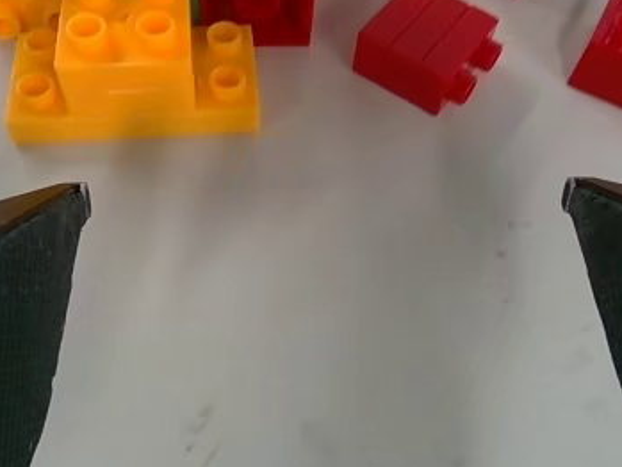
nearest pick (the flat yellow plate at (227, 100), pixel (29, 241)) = pixel (29, 241)
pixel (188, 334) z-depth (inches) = 5.9
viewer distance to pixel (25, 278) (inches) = 3.1
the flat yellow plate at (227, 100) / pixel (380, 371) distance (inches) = 2.9
